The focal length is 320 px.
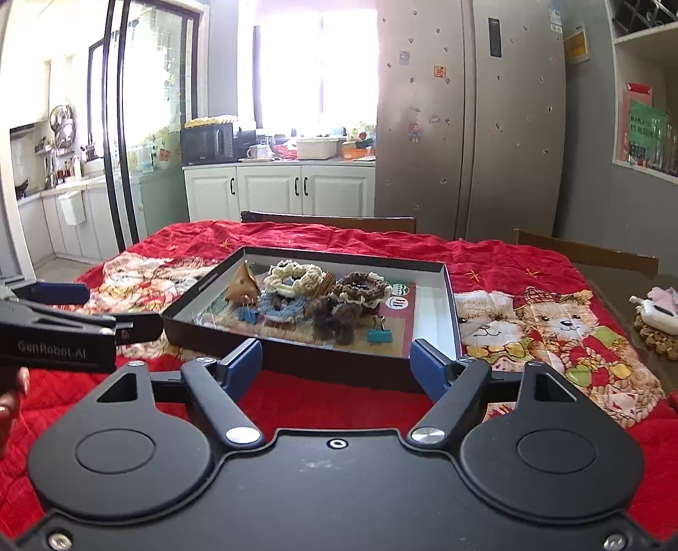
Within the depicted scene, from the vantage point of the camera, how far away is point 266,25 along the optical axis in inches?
73.44

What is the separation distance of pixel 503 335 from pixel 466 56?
1.298 m

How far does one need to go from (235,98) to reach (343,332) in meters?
2.343

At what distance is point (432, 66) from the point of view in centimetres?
113.1

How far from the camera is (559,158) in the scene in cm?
115.1

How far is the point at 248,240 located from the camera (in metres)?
0.610

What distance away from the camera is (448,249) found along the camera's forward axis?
1.917 feet

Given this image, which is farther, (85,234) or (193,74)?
(85,234)

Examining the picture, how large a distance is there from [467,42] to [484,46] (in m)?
0.081

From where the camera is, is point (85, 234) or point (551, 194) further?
point (85, 234)

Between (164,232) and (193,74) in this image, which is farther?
(193,74)

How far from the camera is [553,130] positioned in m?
1.107

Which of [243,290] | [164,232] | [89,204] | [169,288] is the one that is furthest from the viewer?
[89,204]

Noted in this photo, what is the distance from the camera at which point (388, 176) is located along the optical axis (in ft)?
4.564

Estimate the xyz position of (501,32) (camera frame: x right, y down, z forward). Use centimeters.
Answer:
(73.9, -105.4, 97.4)

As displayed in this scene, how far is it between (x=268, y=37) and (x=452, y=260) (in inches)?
91.97

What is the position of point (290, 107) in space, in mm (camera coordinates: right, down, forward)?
(-344, -1181, 2121)

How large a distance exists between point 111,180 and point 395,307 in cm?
188.4

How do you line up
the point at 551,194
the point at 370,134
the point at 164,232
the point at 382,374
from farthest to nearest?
the point at 370,134 > the point at 551,194 > the point at 164,232 > the point at 382,374

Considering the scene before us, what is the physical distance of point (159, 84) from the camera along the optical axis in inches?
68.43

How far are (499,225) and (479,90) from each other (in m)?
0.636

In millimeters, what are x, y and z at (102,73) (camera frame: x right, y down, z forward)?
(-1365, -1124, 1179)

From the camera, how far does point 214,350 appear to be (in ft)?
1.015
